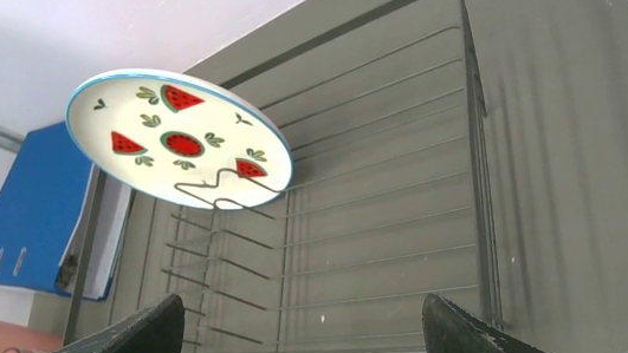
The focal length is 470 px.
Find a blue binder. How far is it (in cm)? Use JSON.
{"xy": [28, 246], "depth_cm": 65.6}
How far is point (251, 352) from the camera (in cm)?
45.3
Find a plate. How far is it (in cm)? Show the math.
Location: (174, 136)
Endpoints: (68, 107), (291, 170)
Apparent span = sqrt((291 - 68)^2 + (170 - 107)^2) = 232 px
Real span ≈ 19.8 cm
Distance from the camera = focal length * real span / apparent span = 470 * 19.8 / 232 = 40.1 cm
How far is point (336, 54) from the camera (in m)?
0.510
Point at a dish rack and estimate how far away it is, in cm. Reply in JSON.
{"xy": [308, 283], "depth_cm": 43.8}
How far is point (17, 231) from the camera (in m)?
0.698
